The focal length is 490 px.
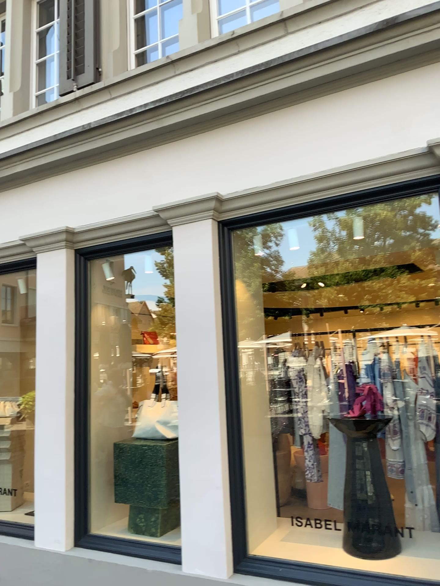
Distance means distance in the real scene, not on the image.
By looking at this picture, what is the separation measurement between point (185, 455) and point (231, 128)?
2.12 meters

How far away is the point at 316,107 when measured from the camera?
292 cm

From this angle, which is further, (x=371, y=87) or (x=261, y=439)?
(x=261, y=439)

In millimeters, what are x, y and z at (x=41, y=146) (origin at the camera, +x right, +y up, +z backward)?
(-1372, 1107, -3727)

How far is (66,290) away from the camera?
146 inches

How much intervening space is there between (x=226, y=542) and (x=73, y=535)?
4.14ft

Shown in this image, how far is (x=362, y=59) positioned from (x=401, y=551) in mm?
2836

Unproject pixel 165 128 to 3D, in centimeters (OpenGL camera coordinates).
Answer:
(-38, 110, -330)

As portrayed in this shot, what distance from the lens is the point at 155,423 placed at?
3.69 meters

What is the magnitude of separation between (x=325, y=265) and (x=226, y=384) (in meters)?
1.37

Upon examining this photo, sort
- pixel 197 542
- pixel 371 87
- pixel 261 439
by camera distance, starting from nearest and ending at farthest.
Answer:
pixel 371 87
pixel 197 542
pixel 261 439

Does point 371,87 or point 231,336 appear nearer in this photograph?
point 371,87

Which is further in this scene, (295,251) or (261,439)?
(295,251)

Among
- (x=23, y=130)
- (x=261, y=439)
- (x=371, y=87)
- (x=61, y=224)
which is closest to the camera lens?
(x=371, y=87)

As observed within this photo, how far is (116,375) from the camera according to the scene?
157 inches

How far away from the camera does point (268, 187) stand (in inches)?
118

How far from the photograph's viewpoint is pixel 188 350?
313cm

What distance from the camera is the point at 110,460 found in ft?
12.7

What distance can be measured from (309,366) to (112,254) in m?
1.79

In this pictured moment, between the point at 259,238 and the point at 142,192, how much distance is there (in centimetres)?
101

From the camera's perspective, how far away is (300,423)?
12.5 feet

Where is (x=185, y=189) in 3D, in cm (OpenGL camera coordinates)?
(-24, 69, -330)

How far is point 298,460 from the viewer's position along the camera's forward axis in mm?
3787
